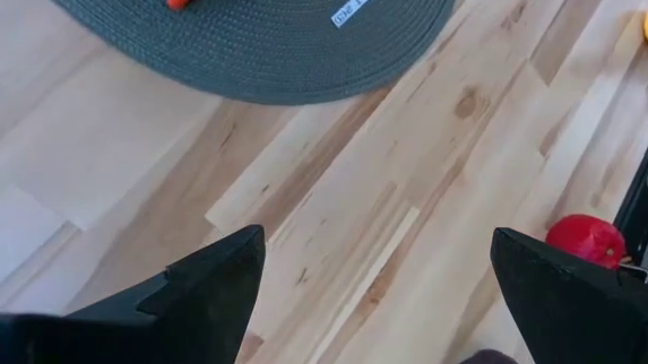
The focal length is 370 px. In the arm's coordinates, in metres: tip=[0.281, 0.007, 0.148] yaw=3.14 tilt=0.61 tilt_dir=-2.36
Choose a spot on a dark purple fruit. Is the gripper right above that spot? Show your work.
Dark purple fruit: at (492, 360)
Where the gripper would land: (266, 223)
Gap right in the picture ≈ 0.176 m
Gap up in the picture ≈ -0.115 m
Picture right, in the arm's axes = (cos(yaw), sin(yaw)) = (cos(3.14), sin(3.14)) = (-1.000, 0.002)
Picture up, in the arm's axes = (-sin(yaw), cos(yaw)) = (-0.002, -1.000)
Move = gap right × picture right + gap up × picture up = 0.176 × (-1.000, 0.002) + (-0.115) × (-0.002, -1.000) = (-0.176, 0.115) m
Target = tip + move = (0.281, 0.007) + (-0.176, 0.115) = (0.105, 0.122) m
Length of the move = √((-0.176)² + 0.115²) = 0.210 m
Lined up (within 0.02 m)? 0.210 ≥ 0.02, so no
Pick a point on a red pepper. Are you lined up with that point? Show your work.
Red pepper: at (178, 0)
Where the gripper would land: (266, 223)
Gap right in the picture ≈ -0.060 m
Gap up in the picture ≈ 0.132 m
Picture right, in the arm's axes = (cos(yaw), sin(yaw)) = (cos(3.14), sin(3.14)) = (-1.000, 0.002)
Picture up, in the arm's axes = (-sin(yaw), cos(yaw)) = (-0.002, -1.000)
Move = gap right × picture right + gap up × picture up = -0.060 × (-1.000, 0.002) + 0.132 × (-0.002, -1.000) = (0.060, -0.132) m
Target = tip + move = (0.281, 0.007) + (0.060, -0.132) = (0.341, -0.125) m
Length of the move = √(0.060² + (-0.132)²) = 0.145 m
Lined up (within 0.02 m)? 0.145 ≥ 0.02, so no
